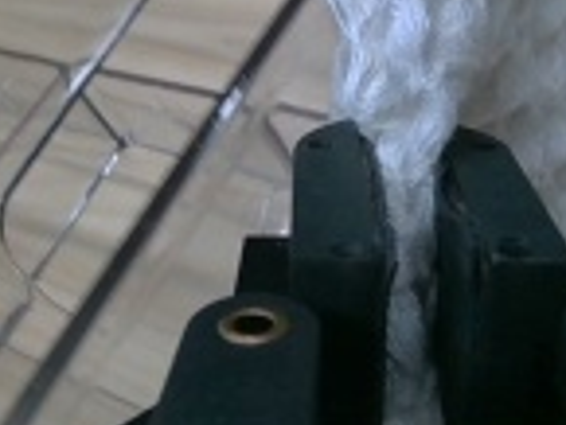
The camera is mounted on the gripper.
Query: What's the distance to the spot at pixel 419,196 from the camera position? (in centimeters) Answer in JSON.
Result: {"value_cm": 9.4}
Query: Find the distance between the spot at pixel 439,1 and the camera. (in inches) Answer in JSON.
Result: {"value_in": 3.9}
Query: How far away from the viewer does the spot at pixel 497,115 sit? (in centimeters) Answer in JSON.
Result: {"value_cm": 13.4}
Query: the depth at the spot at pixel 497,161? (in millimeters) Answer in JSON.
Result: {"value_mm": 91}
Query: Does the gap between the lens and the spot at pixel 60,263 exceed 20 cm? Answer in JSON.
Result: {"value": true}
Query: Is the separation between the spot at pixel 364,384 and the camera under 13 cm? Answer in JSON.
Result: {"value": true}
